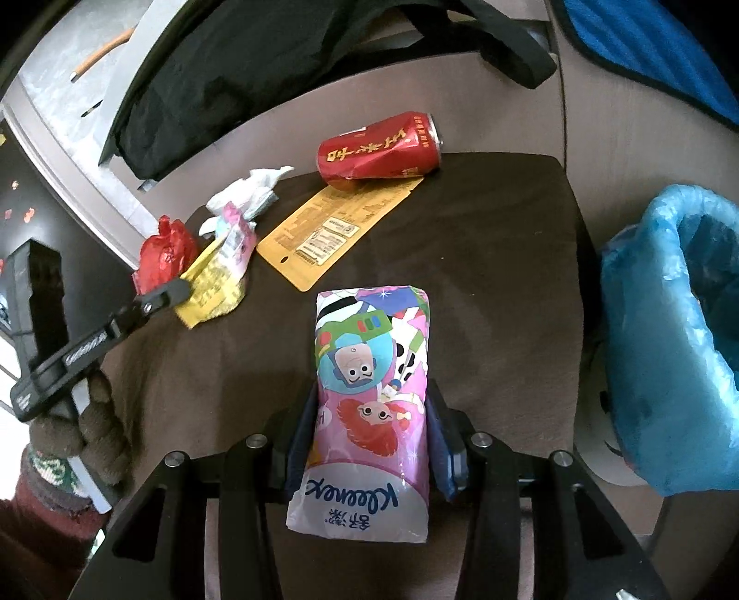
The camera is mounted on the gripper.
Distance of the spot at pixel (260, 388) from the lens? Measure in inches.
Estimated at 6.7 inches.

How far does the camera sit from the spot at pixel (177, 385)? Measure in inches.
Maybe 8.1 inches.

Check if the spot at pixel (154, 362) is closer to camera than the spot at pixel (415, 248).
Nope

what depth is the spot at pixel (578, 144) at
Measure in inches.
It's 6.3 inches away.

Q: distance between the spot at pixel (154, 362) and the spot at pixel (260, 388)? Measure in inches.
approx 6.9 inches

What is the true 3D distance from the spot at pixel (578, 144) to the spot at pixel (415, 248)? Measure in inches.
~7.2 inches

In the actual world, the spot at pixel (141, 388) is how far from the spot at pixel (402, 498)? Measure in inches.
Around 11.9 inches, point to point.

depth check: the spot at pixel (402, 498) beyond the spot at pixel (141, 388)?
Nope

